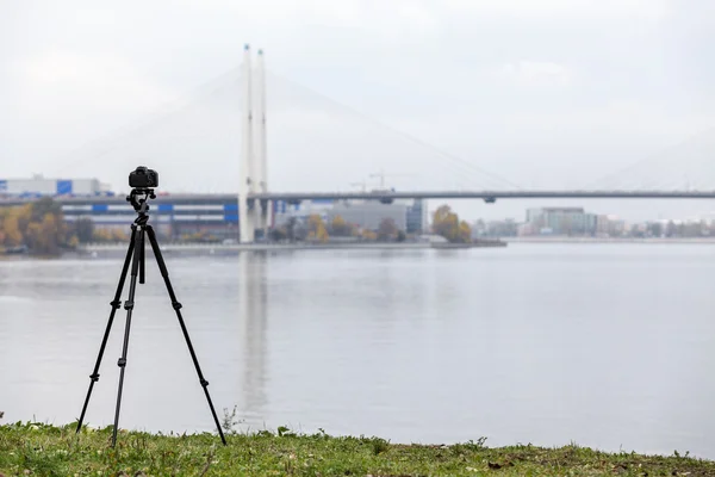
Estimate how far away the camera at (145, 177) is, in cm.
601.0
